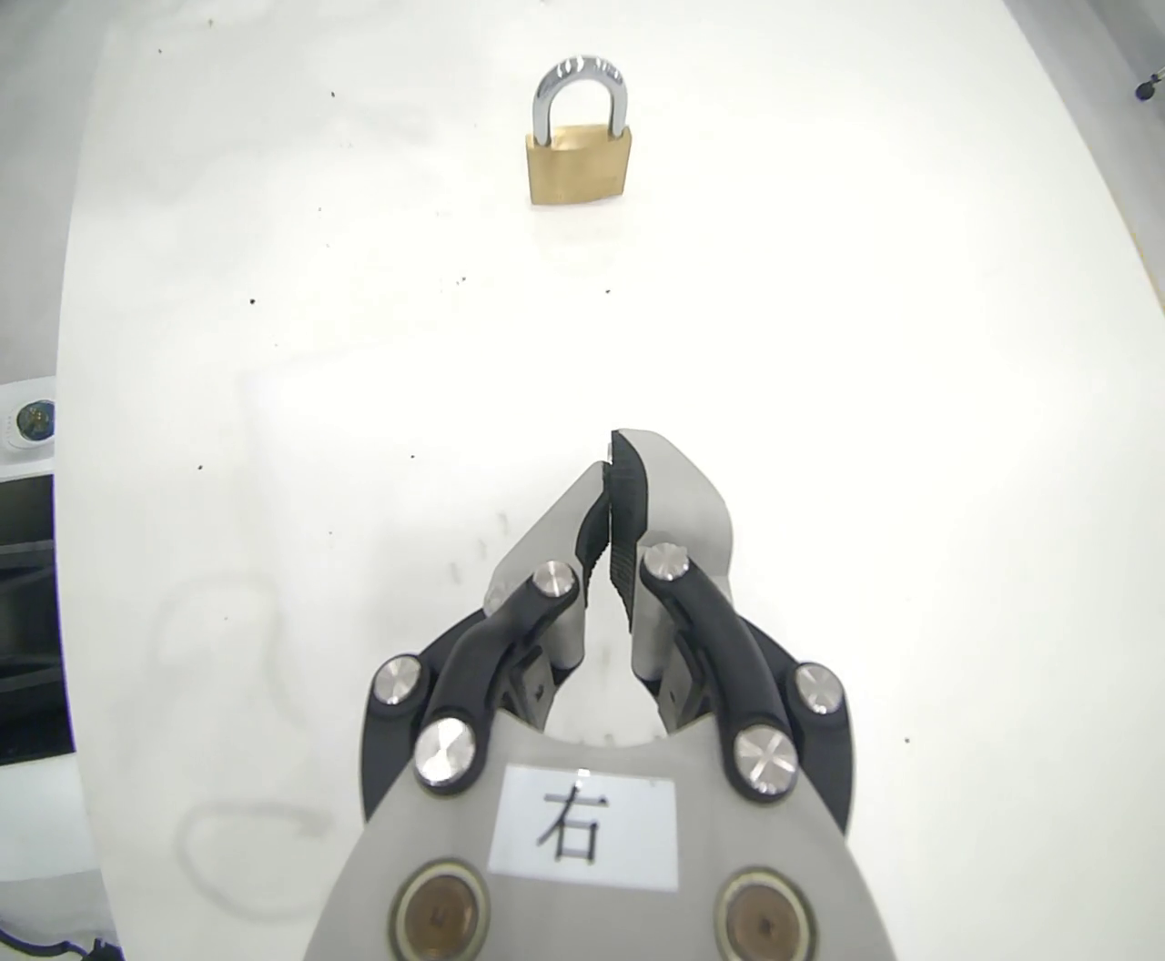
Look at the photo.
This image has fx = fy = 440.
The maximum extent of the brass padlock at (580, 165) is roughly 5.9 centimetres.
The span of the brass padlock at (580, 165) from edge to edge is 4.0 centimetres.
